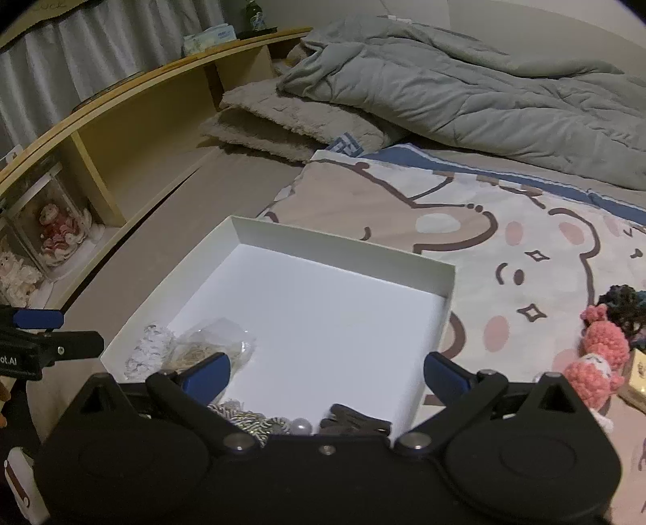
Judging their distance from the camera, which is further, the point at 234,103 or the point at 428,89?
the point at 234,103

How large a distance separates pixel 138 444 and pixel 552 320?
0.360m

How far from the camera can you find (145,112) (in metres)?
0.695

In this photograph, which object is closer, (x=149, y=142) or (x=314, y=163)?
(x=314, y=163)

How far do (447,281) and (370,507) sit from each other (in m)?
0.299

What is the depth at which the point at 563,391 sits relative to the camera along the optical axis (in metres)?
0.066

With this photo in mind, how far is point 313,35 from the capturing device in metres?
0.628

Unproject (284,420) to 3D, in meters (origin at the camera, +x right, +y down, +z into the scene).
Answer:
(-0.037, 0.115, 0.227)

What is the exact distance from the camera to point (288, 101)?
1.944ft

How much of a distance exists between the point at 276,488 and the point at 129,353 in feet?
1.140

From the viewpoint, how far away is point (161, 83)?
2.304 feet

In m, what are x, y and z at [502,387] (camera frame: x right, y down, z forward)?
(0.051, 0.032, 0.075)

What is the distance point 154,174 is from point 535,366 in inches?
36.55

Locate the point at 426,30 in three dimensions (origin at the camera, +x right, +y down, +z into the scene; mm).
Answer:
(290, -749, 631)

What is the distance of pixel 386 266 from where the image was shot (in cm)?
34.1

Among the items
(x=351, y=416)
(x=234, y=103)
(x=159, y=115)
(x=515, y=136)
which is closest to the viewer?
(x=351, y=416)

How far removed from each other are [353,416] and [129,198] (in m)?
0.747

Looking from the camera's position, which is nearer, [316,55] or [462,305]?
[462,305]

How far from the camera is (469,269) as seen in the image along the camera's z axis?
34.4cm

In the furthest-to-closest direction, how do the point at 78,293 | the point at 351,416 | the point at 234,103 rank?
the point at 234,103 > the point at 78,293 > the point at 351,416

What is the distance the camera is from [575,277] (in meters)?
0.293

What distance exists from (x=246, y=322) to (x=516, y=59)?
3.344ft

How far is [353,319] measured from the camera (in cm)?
32.3
